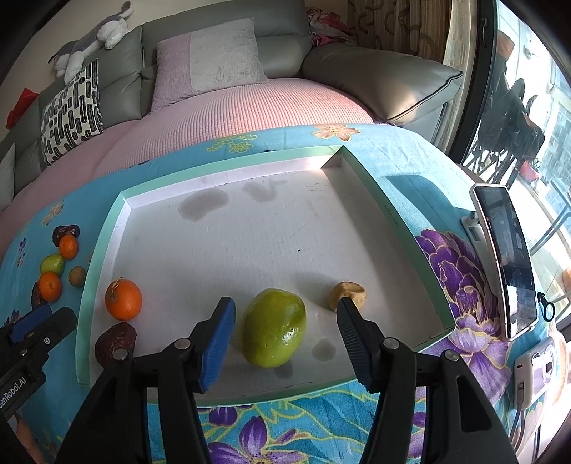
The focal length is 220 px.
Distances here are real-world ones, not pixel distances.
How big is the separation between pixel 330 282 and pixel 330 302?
0.023 meters

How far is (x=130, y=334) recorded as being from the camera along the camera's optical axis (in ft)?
0.425

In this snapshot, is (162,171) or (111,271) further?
(162,171)

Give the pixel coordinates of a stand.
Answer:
(483, 245)

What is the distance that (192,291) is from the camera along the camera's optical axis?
17.1 cm

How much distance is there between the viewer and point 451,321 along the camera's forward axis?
4.52 inches

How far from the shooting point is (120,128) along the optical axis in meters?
0.601

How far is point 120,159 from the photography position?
367mm

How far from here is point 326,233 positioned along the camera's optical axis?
0.656 feet

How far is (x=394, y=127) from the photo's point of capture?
0.360m

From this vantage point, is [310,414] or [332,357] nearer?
[310,414]

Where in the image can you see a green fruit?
(274, 328)

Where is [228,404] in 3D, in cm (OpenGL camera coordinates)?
(-3.2, -9.2, -9.9)

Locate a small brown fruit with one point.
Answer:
(348,294)

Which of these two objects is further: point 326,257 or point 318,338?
point 326,257

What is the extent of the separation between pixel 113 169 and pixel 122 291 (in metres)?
0.391

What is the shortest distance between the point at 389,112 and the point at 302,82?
1.069 ft

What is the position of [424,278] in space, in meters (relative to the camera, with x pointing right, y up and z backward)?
(0.112, -0.026, -0.148)

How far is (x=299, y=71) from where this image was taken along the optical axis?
27.38 inches

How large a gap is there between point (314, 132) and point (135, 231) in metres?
0.306
